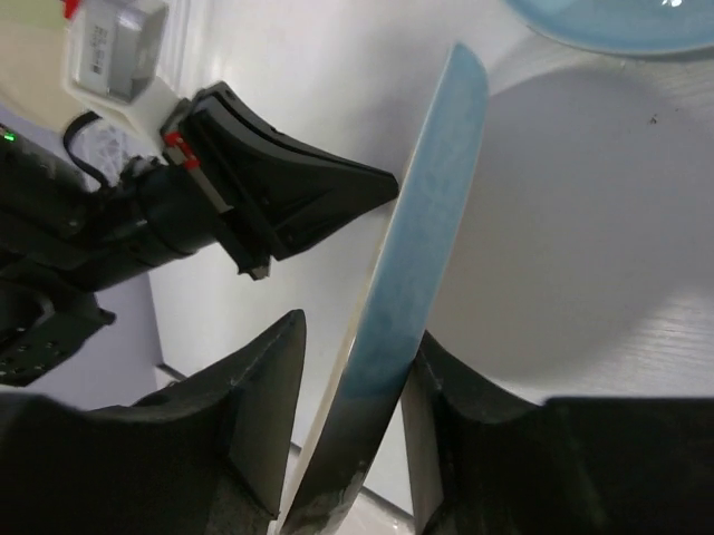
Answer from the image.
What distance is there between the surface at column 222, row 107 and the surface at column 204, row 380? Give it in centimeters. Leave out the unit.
18.2
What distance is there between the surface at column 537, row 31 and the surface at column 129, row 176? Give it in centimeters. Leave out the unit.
22.4
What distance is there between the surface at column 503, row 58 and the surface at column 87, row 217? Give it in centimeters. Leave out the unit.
23.1
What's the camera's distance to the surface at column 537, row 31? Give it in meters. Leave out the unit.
0.195
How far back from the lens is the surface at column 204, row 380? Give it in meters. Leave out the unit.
0.086
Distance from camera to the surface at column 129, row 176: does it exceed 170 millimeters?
yes
